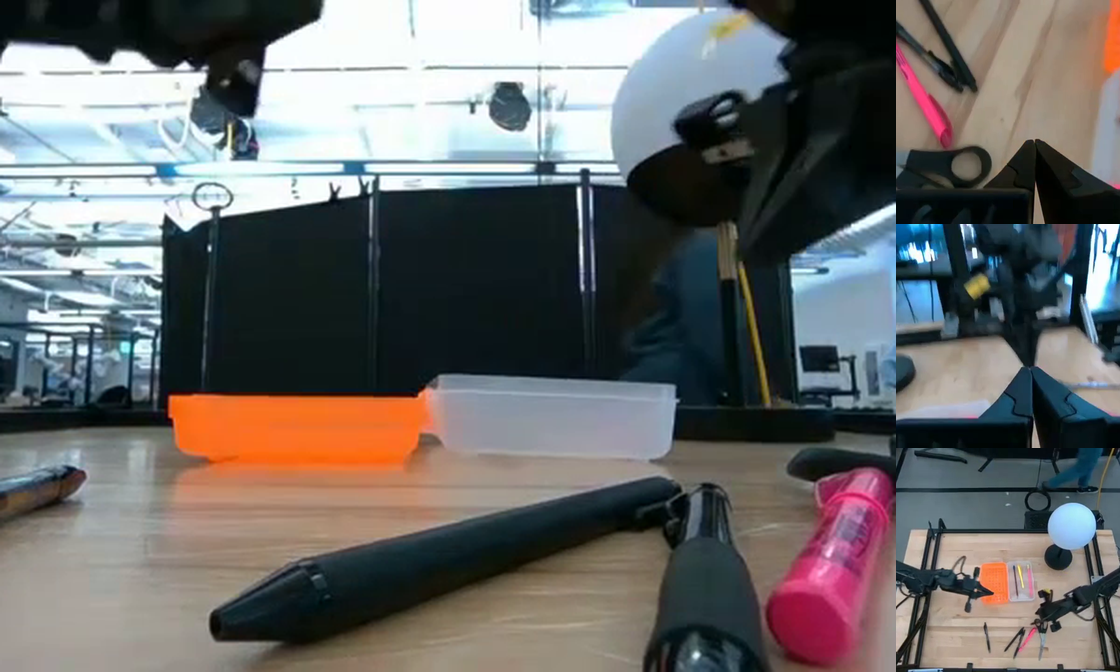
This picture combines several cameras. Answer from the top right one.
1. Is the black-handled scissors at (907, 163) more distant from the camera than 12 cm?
Yes.
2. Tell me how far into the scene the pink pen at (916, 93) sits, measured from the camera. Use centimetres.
19.0 cm.
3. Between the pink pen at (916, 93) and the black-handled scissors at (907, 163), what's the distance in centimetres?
6.3 cm.
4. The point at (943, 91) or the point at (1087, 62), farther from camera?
The point at (1087, 62).
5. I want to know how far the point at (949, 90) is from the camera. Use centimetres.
20.2 cm.
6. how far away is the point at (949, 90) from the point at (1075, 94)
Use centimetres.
13.6 cm.
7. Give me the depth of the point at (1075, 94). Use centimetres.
22.5 cm.
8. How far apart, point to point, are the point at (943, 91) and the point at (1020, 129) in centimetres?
8.5 cm.
